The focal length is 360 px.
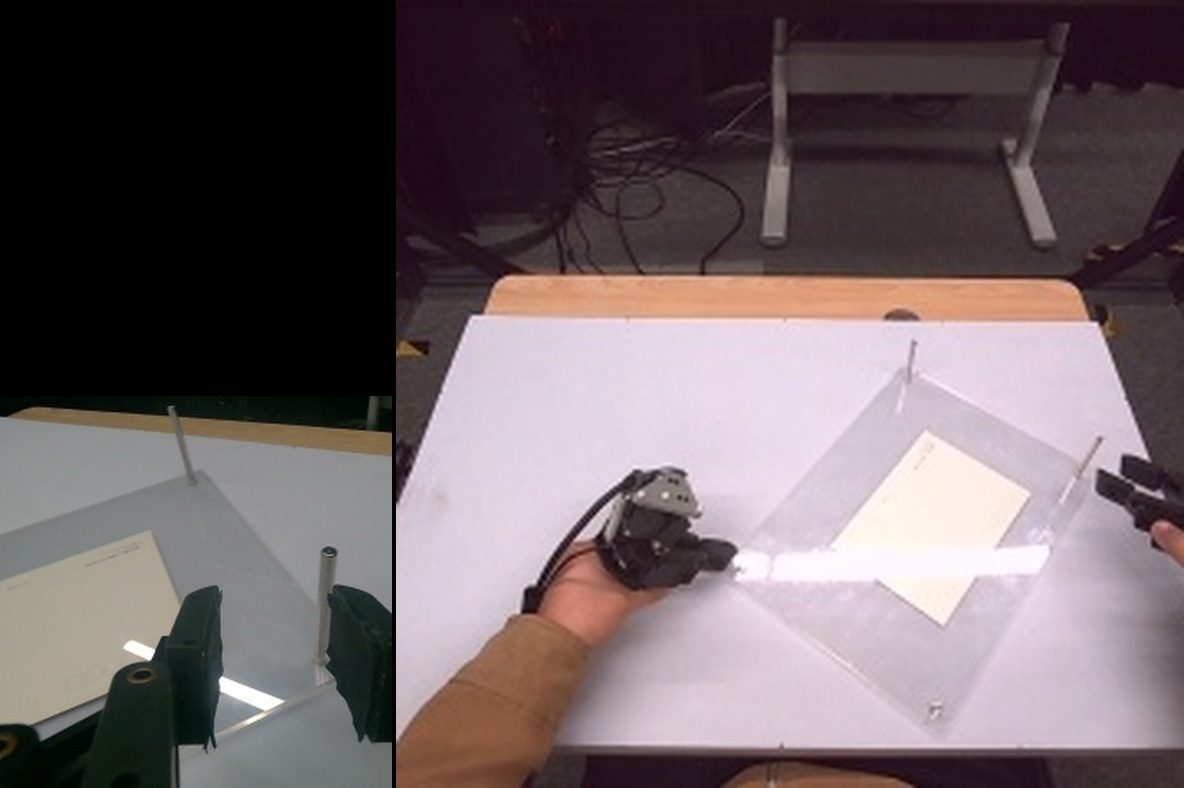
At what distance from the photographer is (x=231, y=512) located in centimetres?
29.1

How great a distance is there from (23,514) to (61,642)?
0.188m

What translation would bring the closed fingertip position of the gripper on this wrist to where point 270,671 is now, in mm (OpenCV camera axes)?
(14, 34, 68)

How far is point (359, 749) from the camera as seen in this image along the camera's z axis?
14.1cm

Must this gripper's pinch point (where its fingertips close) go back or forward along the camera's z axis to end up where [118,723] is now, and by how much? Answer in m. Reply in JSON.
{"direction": "back", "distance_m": 0.052}

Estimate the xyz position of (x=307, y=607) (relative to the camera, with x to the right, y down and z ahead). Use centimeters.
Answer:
(6.6, 0.9, 20.2)

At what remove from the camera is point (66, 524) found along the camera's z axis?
33.0cm

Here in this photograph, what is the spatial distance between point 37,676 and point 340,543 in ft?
0.675

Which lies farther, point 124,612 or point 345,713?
point 124,612

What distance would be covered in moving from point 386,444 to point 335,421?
1636 millimetres

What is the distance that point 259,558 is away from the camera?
0.242m

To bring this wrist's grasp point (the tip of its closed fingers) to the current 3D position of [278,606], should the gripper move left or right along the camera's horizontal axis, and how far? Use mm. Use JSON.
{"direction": "right", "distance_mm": 25}

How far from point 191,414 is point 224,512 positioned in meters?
1.490

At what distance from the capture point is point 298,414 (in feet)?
5.723

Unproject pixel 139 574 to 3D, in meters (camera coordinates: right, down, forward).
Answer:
(-0.038, -0.012, 0.256)

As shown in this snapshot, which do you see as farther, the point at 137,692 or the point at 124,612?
the point at 124,612

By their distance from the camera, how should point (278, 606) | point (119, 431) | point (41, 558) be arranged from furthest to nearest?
point (119, 431) > point (41, 558) > point (278, 606)

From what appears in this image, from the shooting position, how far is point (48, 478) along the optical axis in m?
0.413

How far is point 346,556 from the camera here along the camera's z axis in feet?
0.739

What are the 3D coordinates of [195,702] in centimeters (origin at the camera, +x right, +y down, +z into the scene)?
(0.0, 2.2, 7.3)

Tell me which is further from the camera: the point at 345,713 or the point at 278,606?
the point at 278,606

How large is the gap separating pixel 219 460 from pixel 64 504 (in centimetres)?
15.8

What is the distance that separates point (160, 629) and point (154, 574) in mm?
51

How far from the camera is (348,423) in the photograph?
5.894 feet

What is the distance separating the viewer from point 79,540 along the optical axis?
306 mm

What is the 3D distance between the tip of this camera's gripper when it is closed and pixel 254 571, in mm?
127

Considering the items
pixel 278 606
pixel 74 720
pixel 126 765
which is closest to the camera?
pixel 126 765
